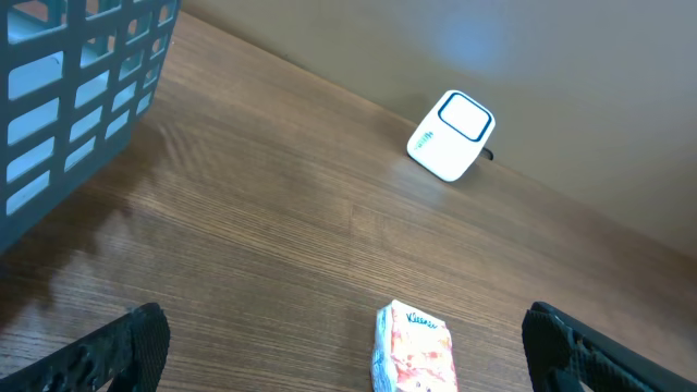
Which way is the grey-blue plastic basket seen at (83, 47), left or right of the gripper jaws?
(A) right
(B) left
B
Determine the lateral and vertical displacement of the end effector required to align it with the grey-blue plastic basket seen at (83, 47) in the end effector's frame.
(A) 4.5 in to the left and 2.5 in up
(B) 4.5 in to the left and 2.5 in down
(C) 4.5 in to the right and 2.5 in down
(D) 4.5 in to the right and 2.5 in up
A
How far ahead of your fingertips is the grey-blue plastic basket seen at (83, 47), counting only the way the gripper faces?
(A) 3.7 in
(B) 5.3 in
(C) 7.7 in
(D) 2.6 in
A
